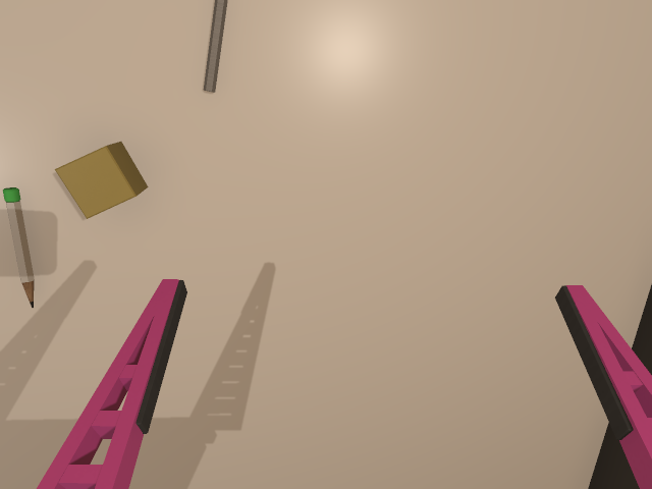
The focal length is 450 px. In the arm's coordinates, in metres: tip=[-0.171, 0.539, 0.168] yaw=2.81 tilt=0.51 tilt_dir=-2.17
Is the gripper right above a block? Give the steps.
Block: pixel (102, 179)
Spot straight below the gripper: (293, 162)
Offset right in the image ≈ -0.134 m
Offset up in the image ≈ -0.006 m
Image right, in the arm's axes = (cos(yaw), sin(yaw)) = (cos(2.81), sin(2.81)) = (-0.946, 0.326)
Image up, in the arm's axes = (-sin(yaw), cos(yaw)) = (-0.326, -0.946)
Move = offset right × image right + offset up × image up = -0.134 × (-0.946, 0.326) + (-0.006) × (-0.326, -0.946) = (0.129, -0.038) m
New position = tip + move = (-0.171, 0.539) + (0.129, -0.038) = (-0.042, 0.501) m
Distance to move = √(0.129² + (-0.038)²) = 0.134 m
Lined up (within 0.02 m)? 0.134 ≥ 0.02, so no
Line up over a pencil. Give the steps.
Pencil: pixel (19, 240)
Spot straight below the gripper: (293, 162)
Offset right in the image ≈ -0.208 m
Offset up in the image ≈ -0.056 m
Image right, in the arm's axes = (cos(yaw), sin(yaw)) = (cos(2.81), sin(2.81)) = (-0.946, 0.326)
Image up, in the arm's axes = (-sin(yaw), cos(yaw)) = (-0.326, -0.946)
Move = offset right × image right + offset up × image up = -0.208 × (-0.946, 0.326) + (-0.056) × (-0.326, -0.946) = (0.215, -0.015) m
New position = tip + move = (-0.171, 0.539) + (0.215, -0.015) = (0.044, 0.524) m
Distance to move = √(0.215² + (-0.015)²) = 0.216 m
Lined up before moving (within 0.02 m)? 0.216 ≥ 0.02, so no
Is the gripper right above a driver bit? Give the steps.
Driver bit: pixel (215, 45)
Spot straight below the gripper: (293, 162)
Offset right in the image ≈ -0.056 m
Offset up in the image ≈ 0.085 m
Image right, in the arm's axes = (cos(yaw), sin(yaw)) = (cos(2.81), sin(2.81)) = (-0.946, 0.326)
Image up, in the arm's axes = (-sin(yaw), cos(yaw)) = (-0.326, -0.946)
Move = offset right × image right + offset up × image up = -0.056 × (-0.946, 0.326) + 0.085 × (-0.326, -0.946) = (0.025, -0.099) m
New position = tip + move = (-0.171, 0.539) + (0.025, -0.099) = (-0.146, 0.440) m
Distance to move = √(0.025² + (-0.099)²) = 0.102 m
Lined up (within 0.02 m)? 0.102 ≥ 0.02, so no
